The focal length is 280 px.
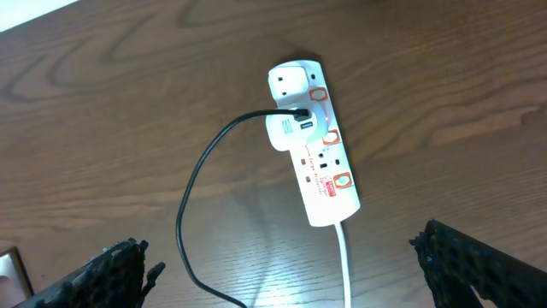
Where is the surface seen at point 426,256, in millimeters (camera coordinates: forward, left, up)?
(82, -46, -31)

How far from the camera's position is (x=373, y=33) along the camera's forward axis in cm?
35.3

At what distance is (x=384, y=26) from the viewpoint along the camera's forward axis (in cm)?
35.1

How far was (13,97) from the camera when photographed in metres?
0.46

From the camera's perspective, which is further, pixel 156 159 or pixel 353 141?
pixel 156 159

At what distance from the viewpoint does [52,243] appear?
1.448ft

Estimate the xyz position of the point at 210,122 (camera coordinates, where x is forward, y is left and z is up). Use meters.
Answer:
(0.392, 0.085, 0.042)

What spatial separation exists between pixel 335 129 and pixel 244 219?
0.17 metres

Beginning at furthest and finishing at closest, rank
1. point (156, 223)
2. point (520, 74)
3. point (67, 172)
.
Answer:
point (67, 172)
point (156, 223)
point (520, 74)

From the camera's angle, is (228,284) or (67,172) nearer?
(228,284)

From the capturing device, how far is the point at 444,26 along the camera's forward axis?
13.26 inches

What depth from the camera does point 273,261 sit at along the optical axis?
0.37 m

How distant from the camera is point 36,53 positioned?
1.474 ft

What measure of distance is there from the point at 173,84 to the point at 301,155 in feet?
0.70

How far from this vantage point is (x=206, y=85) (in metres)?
0.39

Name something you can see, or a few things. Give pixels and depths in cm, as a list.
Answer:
- socket [317,162]: 33.8 cm
- charger [295,128]: 31.2 cm

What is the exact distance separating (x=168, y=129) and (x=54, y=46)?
24.6cm

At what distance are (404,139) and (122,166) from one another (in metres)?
0.40
